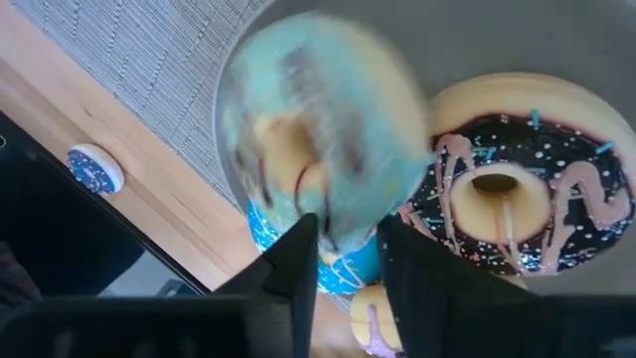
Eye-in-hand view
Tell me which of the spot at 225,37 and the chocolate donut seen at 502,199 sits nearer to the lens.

the chocolate donut seen at 502,199

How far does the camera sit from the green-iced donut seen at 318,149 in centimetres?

about 10.0 centimeters

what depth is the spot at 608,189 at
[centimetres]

about 9.6 centimeters

